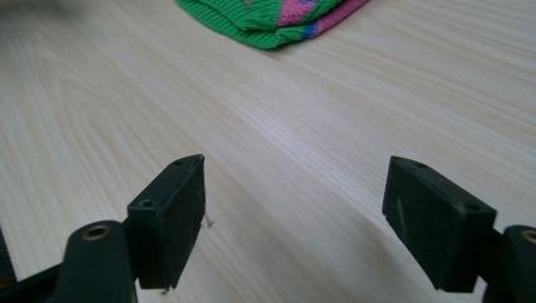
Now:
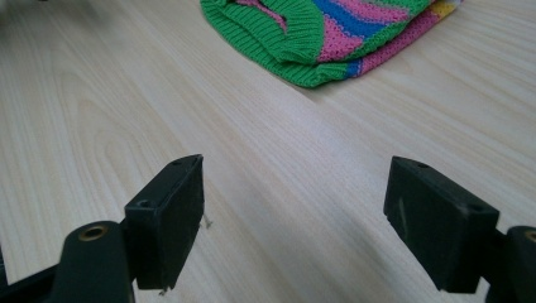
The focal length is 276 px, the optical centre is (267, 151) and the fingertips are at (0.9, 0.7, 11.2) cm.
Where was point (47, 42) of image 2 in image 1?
[28, 37]
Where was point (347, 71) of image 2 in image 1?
[304, 32]
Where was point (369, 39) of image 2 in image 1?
[320, 2]
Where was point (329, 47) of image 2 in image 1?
[286, 12]
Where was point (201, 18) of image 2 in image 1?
[174, 4]
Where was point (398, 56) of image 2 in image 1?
[350, 17]
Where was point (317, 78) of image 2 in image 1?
[278, 39]
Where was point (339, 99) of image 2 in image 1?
[300, 56]
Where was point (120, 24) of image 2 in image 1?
[97, 15]
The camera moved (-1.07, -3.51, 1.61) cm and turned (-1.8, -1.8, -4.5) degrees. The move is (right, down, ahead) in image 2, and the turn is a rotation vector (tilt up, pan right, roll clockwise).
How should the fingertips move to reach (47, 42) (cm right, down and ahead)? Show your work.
Match in image 1: (28, 37)
Lens distortion: small
Corrected for the turn = (28, 37) rotated by (1.8, 1.8, 4.5) degrees = (49, 12)
Parallax in y = 12 - 42 = -30 px
Pixels from centre = 12 - 151 = -139 px
Depth = (focal length * move down - pixels from centre * move ahead) / parallax = (276 * (-3.51) - (-139) * 1.61) / (-30) = (-968.76 - (-223.79)) / (-30) = -744.97 / (-30) = 24.8 cm
Right of the camera: about -20.0 cm
Down from the camera: about -9.9 cm
From the fingertips = (right, down, depth) - fingertips = (-20.0, -9.9, 24.8) - (0.9, 0.7, 11.2) = (-20.9, -10.6, 13.6) cm
Would the fingertips close on that exact spot? no
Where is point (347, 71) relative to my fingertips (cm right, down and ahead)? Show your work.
Match in image 1: (304, 32)
Lens distortion: small
Corrected for the turn = (304, 32) rotated by (1.8, 1.8, 4.5) degrees = (323, 25)
Parallax in y = 25 - 71 = -46 px
Pixels from centre = 25 - 151 = -126 px
Depth = (focal length * move down - pixels from centre * move ahead) / parallax = (276 * (-3.51) - (-126) * 1.61) / (-46) = (-968.76 - (-202.86)) / (-46) = -765.9 / (-46) = 16.6 cm
Right of the camera = (x - centre x) * depth / focal length = (347 - 267) * 16.6 / 276 = 4.8 cm
Down from the camera = (y - centre y) * depth / focal length = (71 - 151) * 16.6 / 276 = -4.8 cm
From the fingertips = (right, down, depth) - fingertips = (4.8, -4.8, 16.6) - (0.9, 0.7, 11.2) = (3.9, -5.5, 5.4) cm
Would the fingertips close on that exact spot? no
